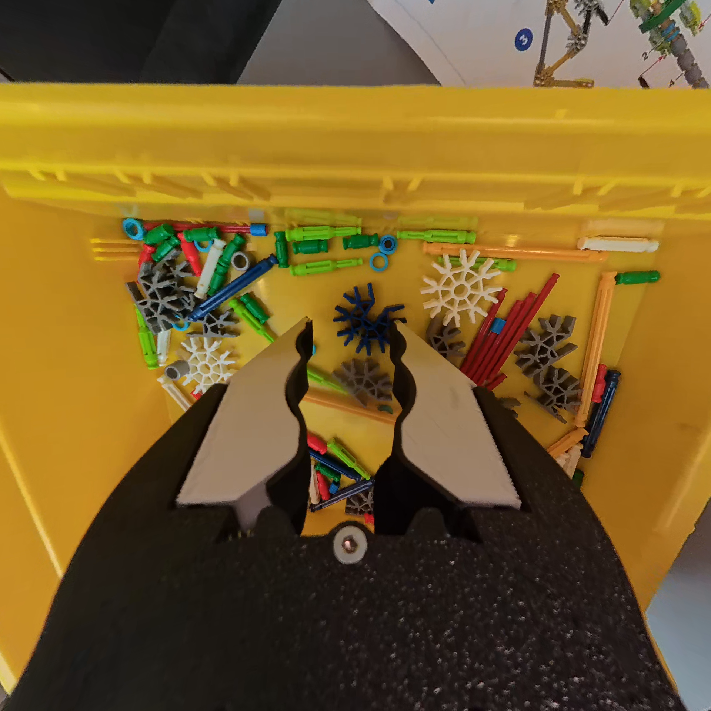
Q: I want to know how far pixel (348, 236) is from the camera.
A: ~14.5 cm
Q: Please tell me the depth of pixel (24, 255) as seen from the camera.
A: ~11.0 cm
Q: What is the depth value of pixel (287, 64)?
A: ~12.9 cm
